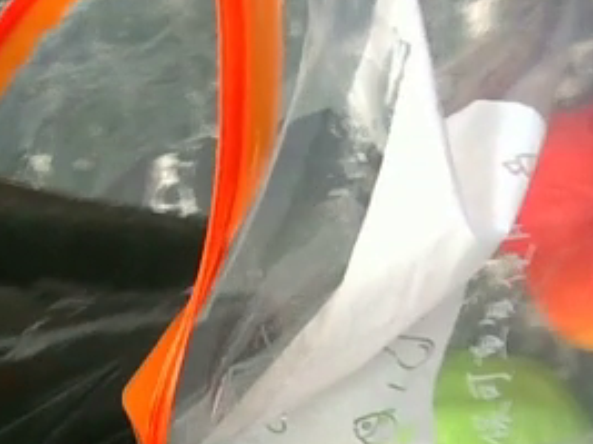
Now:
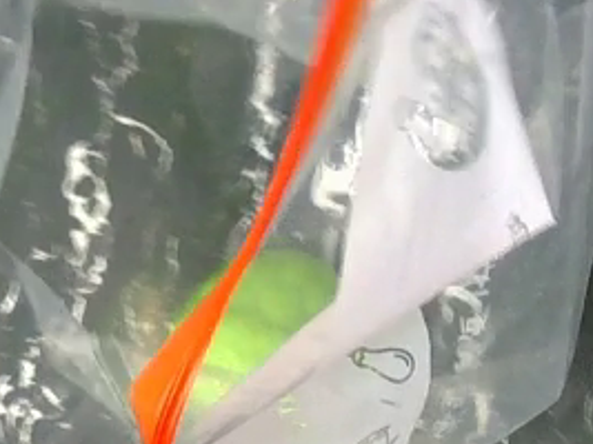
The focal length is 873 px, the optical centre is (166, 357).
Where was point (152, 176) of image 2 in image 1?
hidden
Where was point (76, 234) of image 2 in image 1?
hidden
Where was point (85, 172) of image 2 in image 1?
[173, 181]
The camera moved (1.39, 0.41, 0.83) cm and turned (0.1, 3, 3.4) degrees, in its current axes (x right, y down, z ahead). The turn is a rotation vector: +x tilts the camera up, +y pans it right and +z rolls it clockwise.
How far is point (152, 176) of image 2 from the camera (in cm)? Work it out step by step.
Same point in image 1: hidden, so can't triangulate
Depth ≈ 38.2 cm
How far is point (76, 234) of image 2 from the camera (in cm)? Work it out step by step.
Same point in image 1: hidden, so can't triangulate
Depth ≈ 40.7 cm
